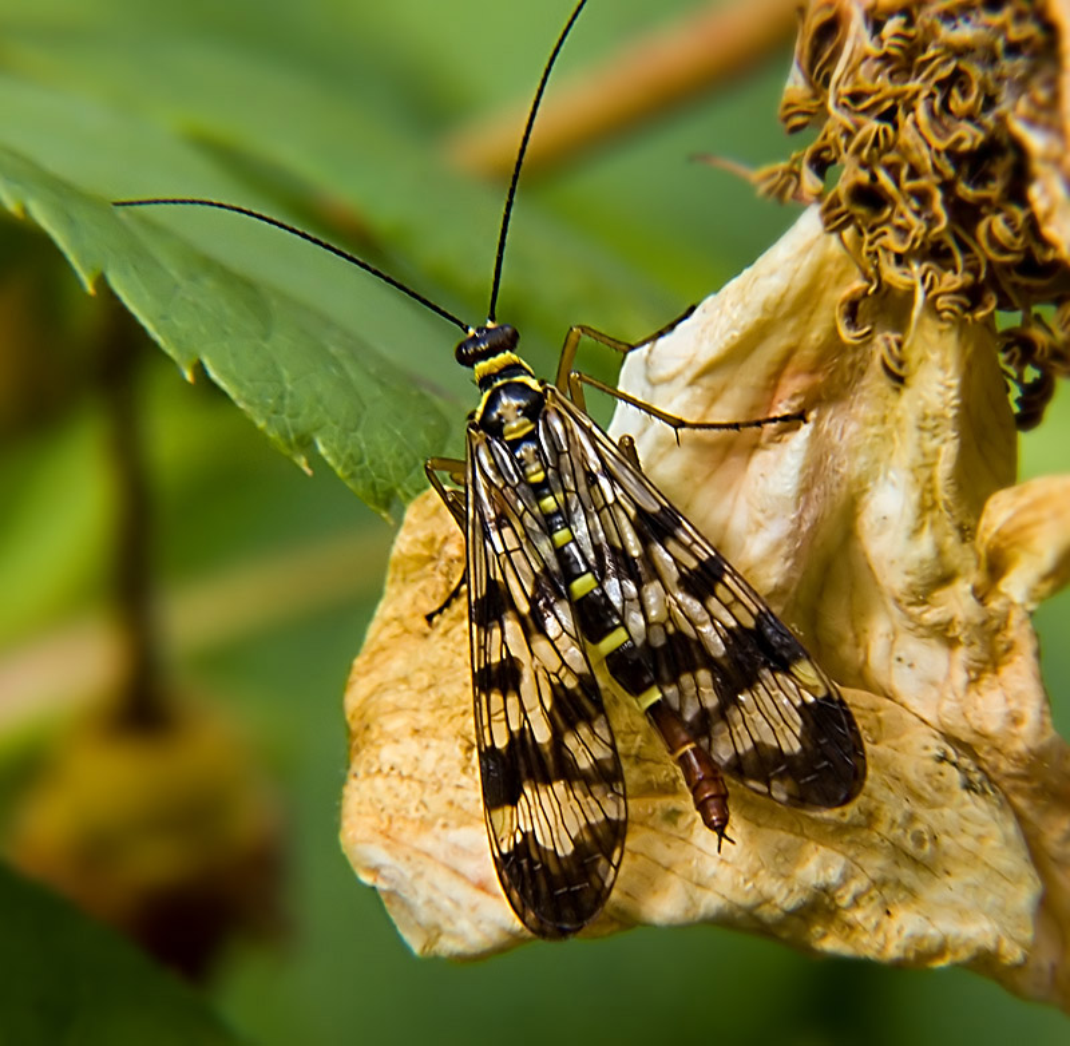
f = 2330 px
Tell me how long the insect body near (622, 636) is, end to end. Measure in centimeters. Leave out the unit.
1.5
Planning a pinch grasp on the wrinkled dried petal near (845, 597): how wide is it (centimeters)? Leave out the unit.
1.9
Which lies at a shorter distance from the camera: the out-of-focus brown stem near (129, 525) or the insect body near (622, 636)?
insect body
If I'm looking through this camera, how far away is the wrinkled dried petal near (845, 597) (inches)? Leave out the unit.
2.3
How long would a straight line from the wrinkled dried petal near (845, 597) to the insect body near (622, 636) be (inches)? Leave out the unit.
0.3
